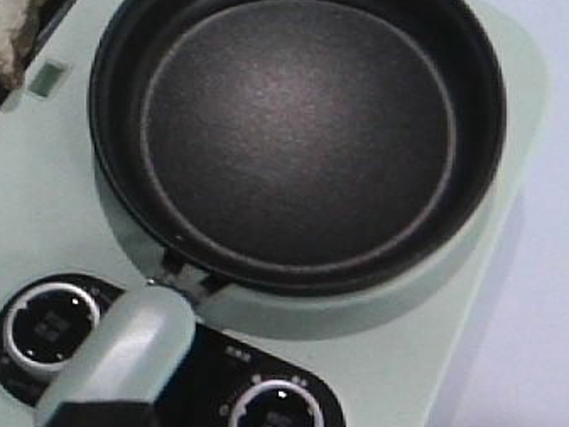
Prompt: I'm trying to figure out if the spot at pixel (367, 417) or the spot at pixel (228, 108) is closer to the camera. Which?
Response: the spot at pixel (367, 417)

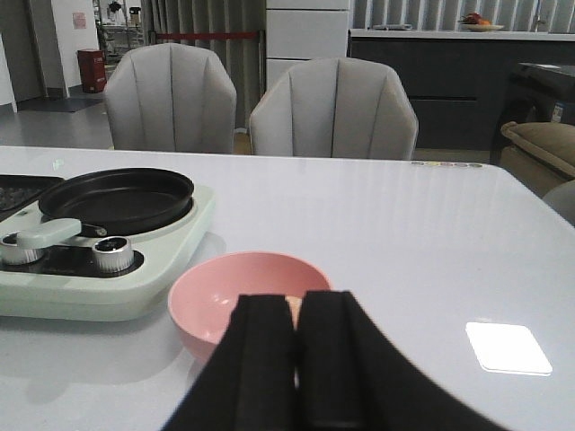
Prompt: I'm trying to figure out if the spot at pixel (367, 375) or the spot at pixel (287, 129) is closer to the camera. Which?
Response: the spot at pixel (367, 375)

